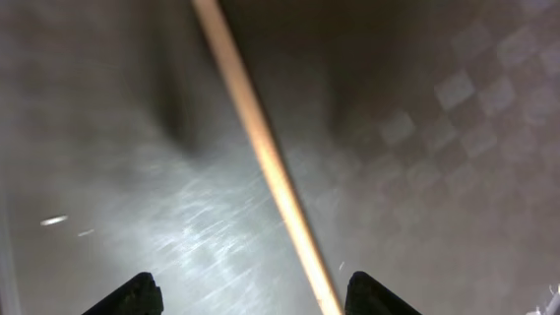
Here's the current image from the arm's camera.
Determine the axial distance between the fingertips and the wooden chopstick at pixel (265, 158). 4.9 centimeters.
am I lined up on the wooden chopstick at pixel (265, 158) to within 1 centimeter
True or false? False.
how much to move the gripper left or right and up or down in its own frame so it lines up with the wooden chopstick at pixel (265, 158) 0.8 centimeters right, then 2.2 centimeters up.
